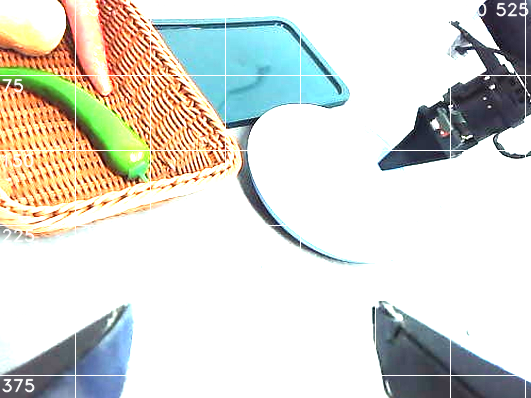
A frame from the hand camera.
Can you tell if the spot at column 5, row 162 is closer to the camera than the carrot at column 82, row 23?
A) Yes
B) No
A
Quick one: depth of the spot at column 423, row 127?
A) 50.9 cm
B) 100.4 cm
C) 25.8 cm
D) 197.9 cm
A
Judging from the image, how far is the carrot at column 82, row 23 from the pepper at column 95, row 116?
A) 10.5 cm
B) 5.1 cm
A
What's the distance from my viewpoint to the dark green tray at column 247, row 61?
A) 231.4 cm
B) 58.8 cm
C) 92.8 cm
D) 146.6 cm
B
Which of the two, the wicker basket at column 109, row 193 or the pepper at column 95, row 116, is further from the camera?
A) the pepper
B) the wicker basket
A
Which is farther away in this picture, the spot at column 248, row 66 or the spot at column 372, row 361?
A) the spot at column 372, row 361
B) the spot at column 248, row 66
B
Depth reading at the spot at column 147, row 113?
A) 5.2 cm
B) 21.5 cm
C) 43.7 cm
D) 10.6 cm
C
